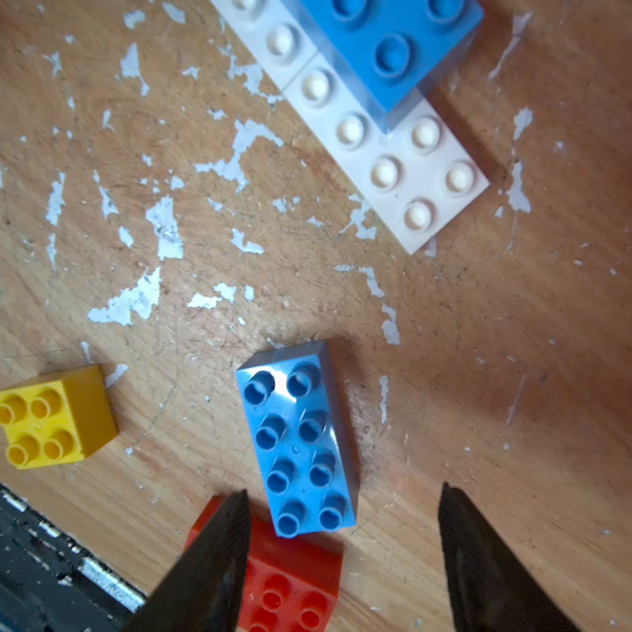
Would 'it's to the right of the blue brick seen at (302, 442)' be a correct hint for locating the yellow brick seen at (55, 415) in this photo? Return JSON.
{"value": "no"}
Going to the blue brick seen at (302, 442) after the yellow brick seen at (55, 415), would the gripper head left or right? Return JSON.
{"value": "right"}
